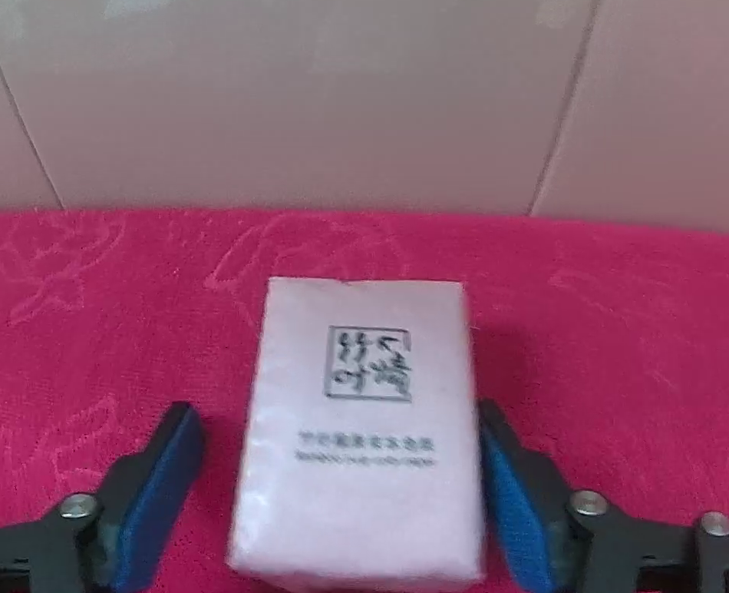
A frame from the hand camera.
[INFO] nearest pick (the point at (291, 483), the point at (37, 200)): The point at (291, 483).
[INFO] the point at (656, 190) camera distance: 15.5 cm.
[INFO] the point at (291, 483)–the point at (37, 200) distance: 16.3 cm.
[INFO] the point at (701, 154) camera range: 13.9 cm.
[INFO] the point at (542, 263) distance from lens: 18.2 cm.
